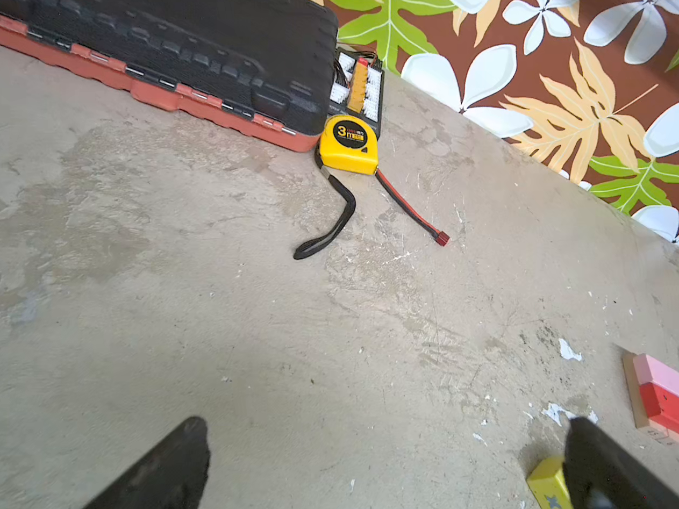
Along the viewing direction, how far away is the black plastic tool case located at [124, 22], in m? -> About 0.271 m from the camera.
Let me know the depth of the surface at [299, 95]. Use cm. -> That's 30.5 cm.
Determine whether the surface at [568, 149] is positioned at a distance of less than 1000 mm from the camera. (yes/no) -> Yes.
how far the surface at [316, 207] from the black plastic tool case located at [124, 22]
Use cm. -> Roughly 18.3 cm in a straight line.
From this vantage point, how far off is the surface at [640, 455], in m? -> Maybe 0.313 m.
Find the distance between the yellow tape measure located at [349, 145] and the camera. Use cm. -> Somewhere near 34.7 cm.
